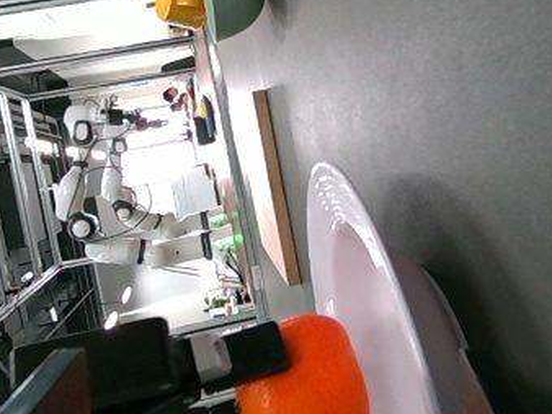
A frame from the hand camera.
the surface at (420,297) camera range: 23 cm
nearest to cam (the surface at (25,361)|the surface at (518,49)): The surface at (518,49)
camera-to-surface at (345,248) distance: 34 cm
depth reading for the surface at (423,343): 20 cm
